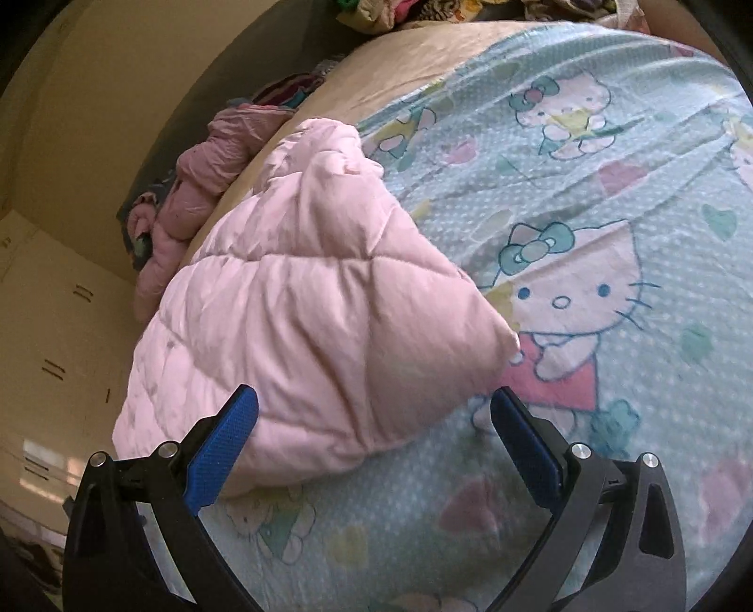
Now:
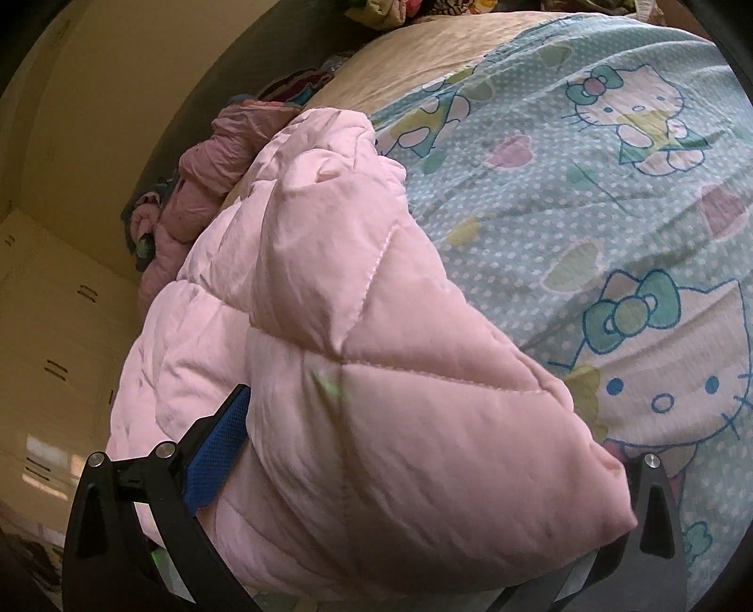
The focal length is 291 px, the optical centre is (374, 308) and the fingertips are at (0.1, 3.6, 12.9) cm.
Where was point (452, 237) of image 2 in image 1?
[413, 214]
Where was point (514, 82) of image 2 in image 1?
[471, 95]
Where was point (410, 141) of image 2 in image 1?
[388, 146]
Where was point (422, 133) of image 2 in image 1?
[397, 140]
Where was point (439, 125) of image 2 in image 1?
[411, 133]
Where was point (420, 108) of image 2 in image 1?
[396, 120]
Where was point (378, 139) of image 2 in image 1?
[364, 144]
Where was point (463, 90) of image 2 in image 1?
[430, 104]
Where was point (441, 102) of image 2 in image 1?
[413, 114]
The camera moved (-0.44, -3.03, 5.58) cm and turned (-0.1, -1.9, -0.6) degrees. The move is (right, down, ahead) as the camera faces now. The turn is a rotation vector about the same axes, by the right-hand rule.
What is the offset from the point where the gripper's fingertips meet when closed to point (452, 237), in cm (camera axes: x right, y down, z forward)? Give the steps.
In image 1: (413, 214)
Lens distortion: too large to triangulate
Estimated depth ≈ 14.0 cm
Right of the camera ≈ 3.9 cm
Down from the camera ≈ -3.6 cm
From the fingertips = (right, down, depth) - fingertips = (3.9, -3.6, 14.0) - (0.1, 3.6, 12.9) = (3.8, -7.2, 1.1) cm
Between the fingers? no
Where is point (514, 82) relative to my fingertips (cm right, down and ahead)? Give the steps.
In image 1: (471, 95)
Lens distortion: too large to triangulate
Estimated depth ≈ 14.8 cm
Right of the camera ≈ 10.5 cm
Down from the camera ≈ -16.9 cm
From the fingertips = (right, down, depth) - fingertips = (10.5, -16.9, 14.8) - (0.1, 3.6, 12.9) = (10.4, -20.5, 1.9) cm
Between the fingers? no
